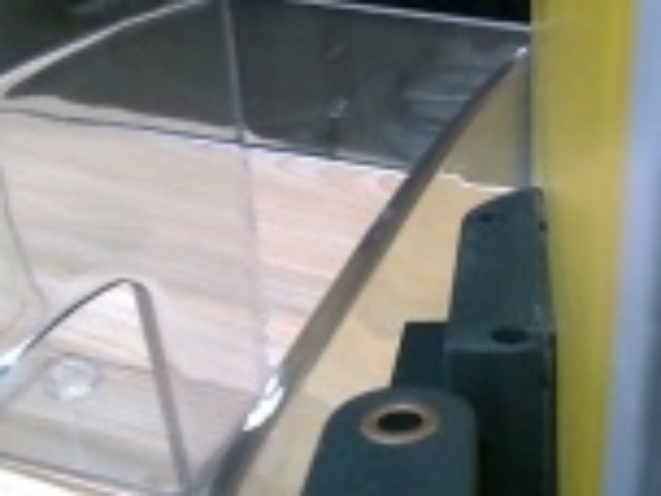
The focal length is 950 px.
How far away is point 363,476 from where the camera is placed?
2.72 inches

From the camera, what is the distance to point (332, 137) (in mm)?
225

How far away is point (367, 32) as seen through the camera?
0.20 m

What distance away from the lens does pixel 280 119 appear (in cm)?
22.7
